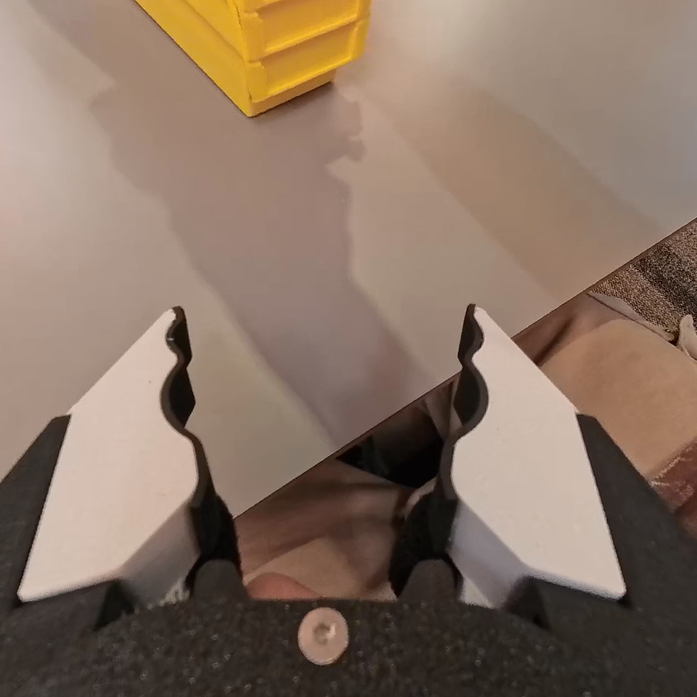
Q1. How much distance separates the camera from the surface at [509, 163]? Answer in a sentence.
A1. Looking through the camera, the surface at [509, 163] is about 31 centimeters away.

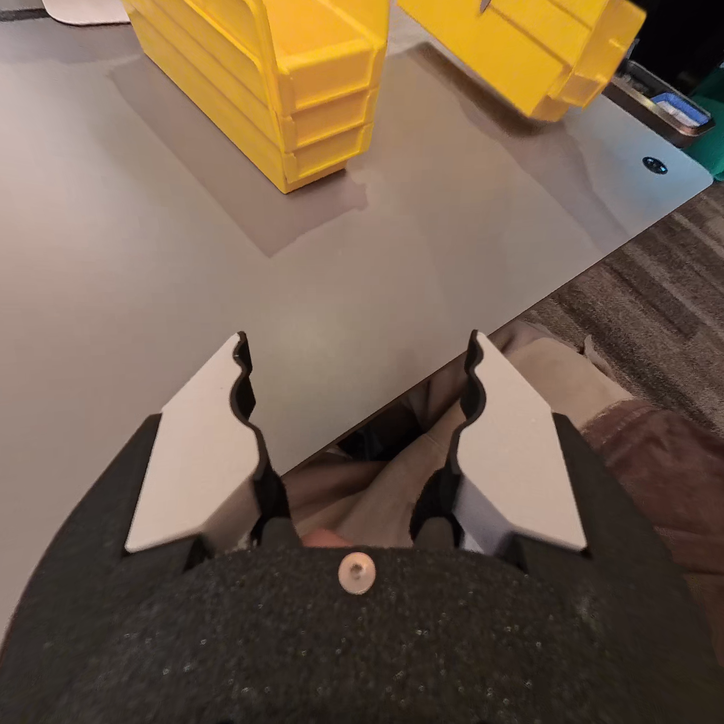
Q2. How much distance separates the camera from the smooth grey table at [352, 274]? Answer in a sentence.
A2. Looking through the camera, the smooth grey table at [352, 274] is about 27 centimeters away.

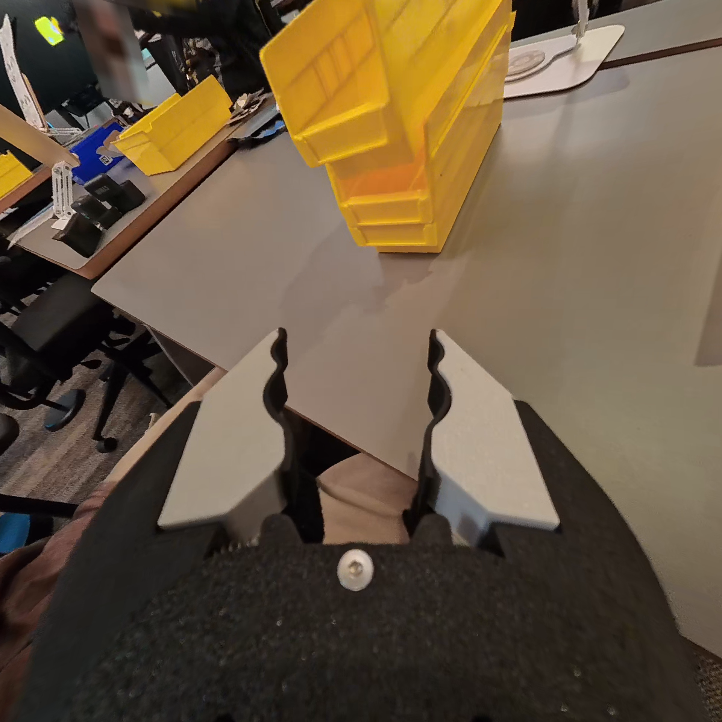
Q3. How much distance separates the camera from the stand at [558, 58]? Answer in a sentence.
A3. Looking through the camera, the stand at [558, 58] is about 45 centimeters away.

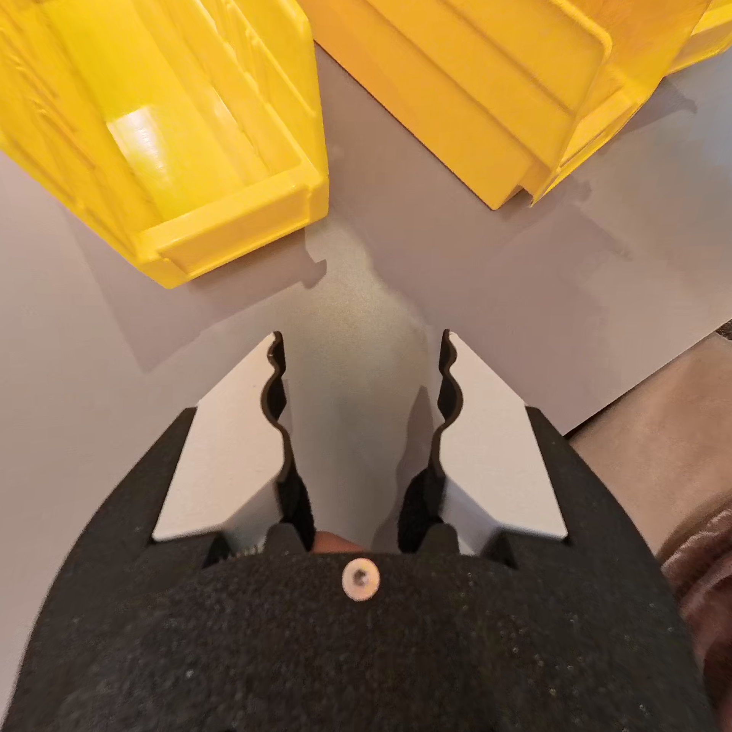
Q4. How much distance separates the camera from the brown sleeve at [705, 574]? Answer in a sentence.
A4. Looking through the camera, the brown sleeve at [705, 574] is about 22 centimeters away.

